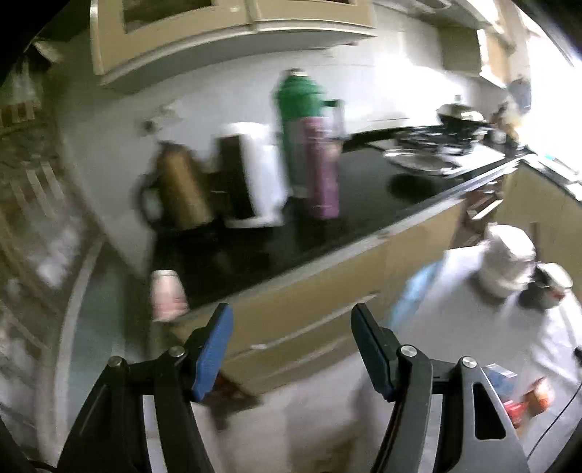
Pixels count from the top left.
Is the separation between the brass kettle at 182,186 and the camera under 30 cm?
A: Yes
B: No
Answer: B: No
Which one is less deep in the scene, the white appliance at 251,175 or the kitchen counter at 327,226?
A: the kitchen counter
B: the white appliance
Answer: B: the white appliance
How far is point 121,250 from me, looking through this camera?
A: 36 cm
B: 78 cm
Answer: B: 78 cm
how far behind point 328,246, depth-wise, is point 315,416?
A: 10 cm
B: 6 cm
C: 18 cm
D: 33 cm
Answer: D: 33 cm
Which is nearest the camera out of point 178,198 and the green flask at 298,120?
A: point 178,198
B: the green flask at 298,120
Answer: B: the green flask at 298,120
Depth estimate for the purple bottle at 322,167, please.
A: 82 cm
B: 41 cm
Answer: B: 41 cm
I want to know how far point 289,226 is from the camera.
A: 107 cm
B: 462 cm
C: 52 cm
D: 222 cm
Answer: C: 52 cm
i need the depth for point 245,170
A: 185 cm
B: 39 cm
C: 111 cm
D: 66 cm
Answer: B: 39 cm
